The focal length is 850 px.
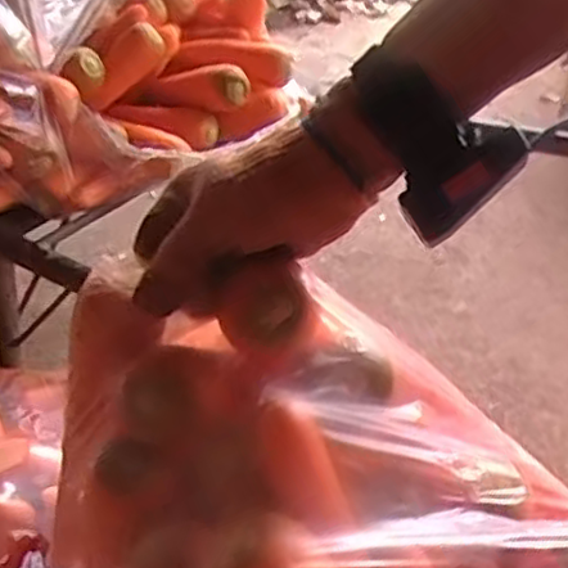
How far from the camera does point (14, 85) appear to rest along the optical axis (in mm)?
914

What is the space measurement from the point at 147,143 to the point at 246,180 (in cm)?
56.8

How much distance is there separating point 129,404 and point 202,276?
8.3 cm

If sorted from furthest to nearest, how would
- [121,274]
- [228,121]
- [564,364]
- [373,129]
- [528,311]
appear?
1. [528,311]
2. [564,364]
3. [228,121]
4. [121,274]
5. [373,129]

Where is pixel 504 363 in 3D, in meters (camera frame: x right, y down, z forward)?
(0.343, 0.124, 1.348)

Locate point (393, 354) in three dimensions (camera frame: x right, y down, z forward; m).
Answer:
(0.064, 0.041, 0.505)

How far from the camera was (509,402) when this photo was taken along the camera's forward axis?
128.3 cm

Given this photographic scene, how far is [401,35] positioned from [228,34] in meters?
0.762

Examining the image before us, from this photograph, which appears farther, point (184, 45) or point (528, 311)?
point (528, 311)

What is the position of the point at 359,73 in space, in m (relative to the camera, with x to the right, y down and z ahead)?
(0.038, -0.106, 0.436)

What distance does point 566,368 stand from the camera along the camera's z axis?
4.443 ft

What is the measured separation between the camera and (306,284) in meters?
0.484

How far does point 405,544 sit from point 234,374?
0.125 metres

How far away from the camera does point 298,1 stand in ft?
8.688

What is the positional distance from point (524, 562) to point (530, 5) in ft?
0.933

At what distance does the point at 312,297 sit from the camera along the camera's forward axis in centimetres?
48.2

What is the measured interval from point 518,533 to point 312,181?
225 millimetres

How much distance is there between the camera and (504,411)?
49.65 inches

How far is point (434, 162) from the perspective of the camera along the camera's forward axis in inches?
17.34

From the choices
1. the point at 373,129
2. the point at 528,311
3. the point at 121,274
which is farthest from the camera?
the point at 528,311

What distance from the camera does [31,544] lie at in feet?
2.048

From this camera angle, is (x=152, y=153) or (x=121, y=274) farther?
(x=152, y=153)

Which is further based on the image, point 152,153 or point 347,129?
point 152,153
